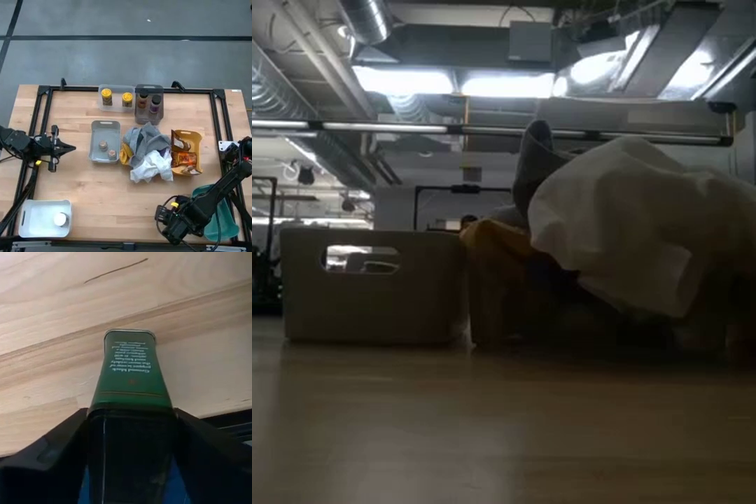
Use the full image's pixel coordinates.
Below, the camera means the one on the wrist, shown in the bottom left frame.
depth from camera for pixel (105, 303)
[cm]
Estimated at 13.8 centimetres.
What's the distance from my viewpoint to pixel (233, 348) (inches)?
The depth is 6.0 inches.
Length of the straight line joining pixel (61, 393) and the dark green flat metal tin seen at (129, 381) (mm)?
The distance is about 95 millimetres.
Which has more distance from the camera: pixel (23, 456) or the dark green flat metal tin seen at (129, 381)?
That's the dark green flat metal tin seen at (129, 381).
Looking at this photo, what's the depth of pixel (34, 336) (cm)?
14.7 centimetres or so.
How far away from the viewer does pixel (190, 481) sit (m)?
Roughly 0.092 metres from the viewpoint.
